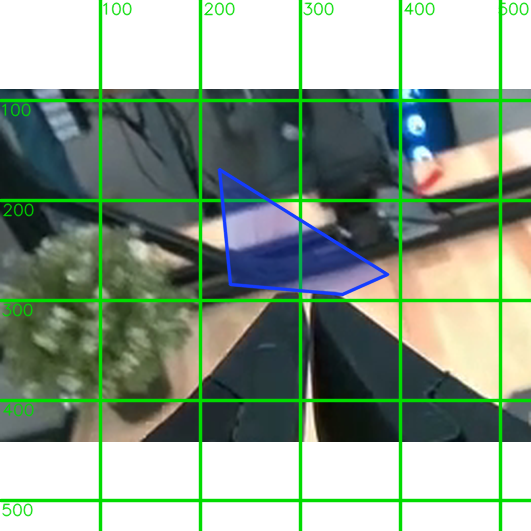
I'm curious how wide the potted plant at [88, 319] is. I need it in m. Around 0.165 meters.
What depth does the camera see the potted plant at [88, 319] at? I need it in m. Around 0.572 meters.
